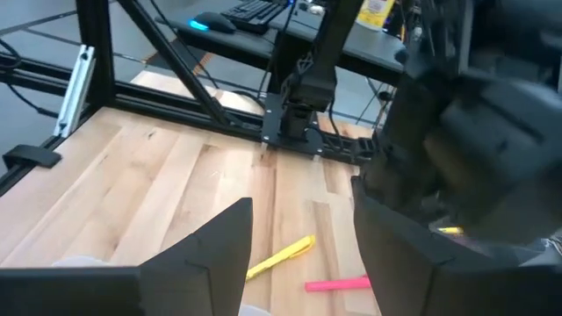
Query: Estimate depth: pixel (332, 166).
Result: 56.8 centimeters.
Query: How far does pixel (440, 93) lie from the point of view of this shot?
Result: 18.4 centimeters.
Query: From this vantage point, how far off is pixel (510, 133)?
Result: 13.8 centimeters.
